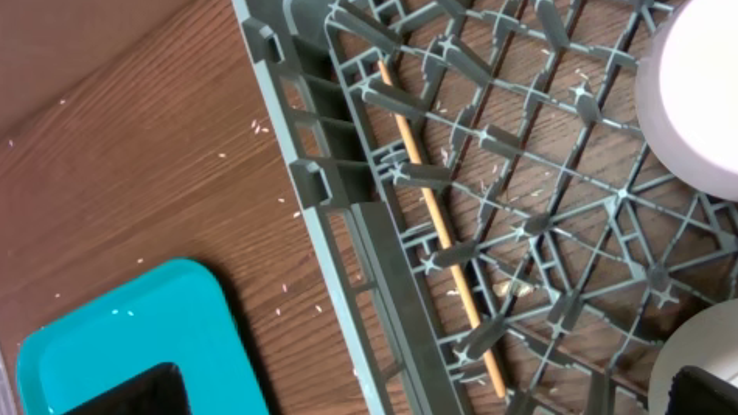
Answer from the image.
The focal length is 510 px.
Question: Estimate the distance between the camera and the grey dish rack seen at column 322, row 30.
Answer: ~37 cm

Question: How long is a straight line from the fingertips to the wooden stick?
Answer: ~24 cm

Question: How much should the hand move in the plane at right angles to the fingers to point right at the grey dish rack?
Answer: left 8 cm, up 4 cm

